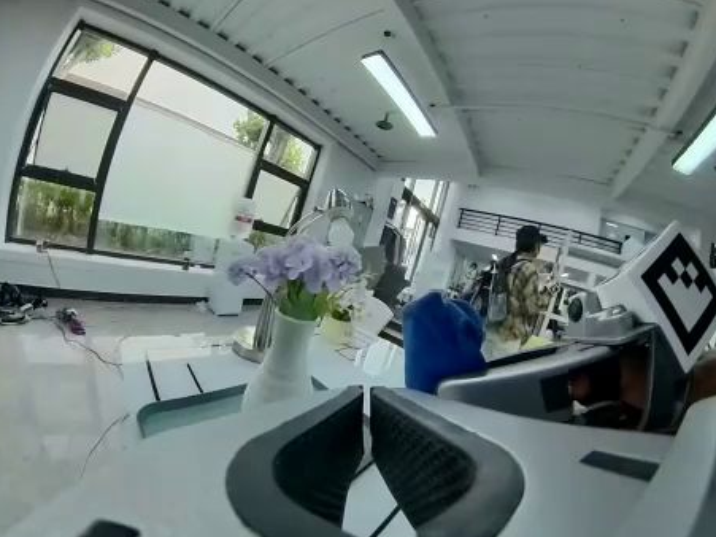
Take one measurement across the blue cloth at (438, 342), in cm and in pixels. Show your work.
Actual size ≈ 5.3 cm
Edges: (403, 344), (481, 340)
Apparent size = √((481 − 403)² + (344 − 340)²) = 78 px
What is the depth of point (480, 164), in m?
3.227
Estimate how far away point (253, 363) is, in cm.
51.1
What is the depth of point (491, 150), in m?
2.885
